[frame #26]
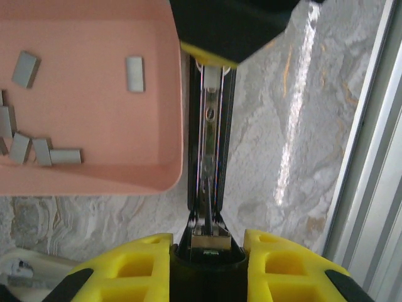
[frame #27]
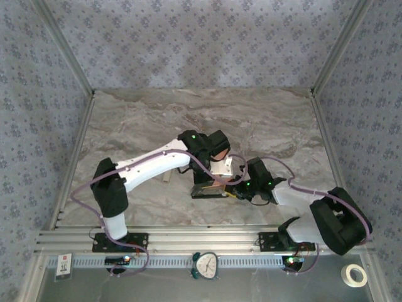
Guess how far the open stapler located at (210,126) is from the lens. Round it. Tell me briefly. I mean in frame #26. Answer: The z-distance from the camera to the open stapler located at (210,126) is 19 cm.
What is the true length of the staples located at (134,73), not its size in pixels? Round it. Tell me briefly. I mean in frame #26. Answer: The estimated length of the staples located at (134,73) is 3 cm.
